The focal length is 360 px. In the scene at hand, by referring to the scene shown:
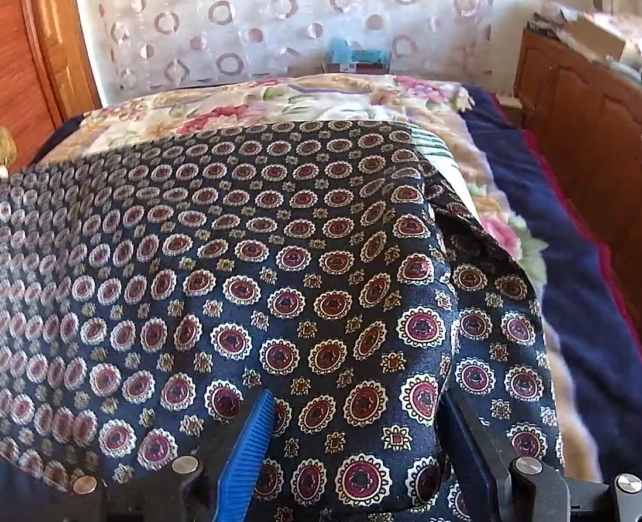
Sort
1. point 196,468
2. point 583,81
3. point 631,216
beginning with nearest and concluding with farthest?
point 196,468, point 631,216, point 583,81

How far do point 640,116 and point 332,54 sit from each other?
145.9cm

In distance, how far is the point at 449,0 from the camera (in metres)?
1.40

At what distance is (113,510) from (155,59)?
226.1 centimetres

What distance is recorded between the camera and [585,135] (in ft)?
3.30

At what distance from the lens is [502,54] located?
1.54m

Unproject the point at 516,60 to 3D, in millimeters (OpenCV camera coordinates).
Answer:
(990, -1115, 1540)

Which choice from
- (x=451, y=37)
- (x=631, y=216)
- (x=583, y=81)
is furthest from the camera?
(x=451, y=37)

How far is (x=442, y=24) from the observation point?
4.913 ft

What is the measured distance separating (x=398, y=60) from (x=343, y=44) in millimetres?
292

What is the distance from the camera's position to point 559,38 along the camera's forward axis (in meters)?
1.10

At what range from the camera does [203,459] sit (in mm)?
80

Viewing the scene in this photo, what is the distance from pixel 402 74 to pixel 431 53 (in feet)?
0.64

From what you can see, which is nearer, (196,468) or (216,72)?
(196,468)

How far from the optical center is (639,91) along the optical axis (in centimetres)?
69.0

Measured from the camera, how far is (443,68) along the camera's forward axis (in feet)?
5.45

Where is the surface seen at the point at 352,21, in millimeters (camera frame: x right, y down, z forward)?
(118, -1221, 1565)

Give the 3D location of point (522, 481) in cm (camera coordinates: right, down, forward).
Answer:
(4.6, 5.0, 6.4)

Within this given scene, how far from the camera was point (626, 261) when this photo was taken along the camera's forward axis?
0.83m

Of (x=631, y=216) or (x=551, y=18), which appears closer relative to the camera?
(x=631, y=216)

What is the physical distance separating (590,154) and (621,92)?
280 mm

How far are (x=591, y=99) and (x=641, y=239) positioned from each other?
54.7cm

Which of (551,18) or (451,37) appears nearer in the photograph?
(551,18)
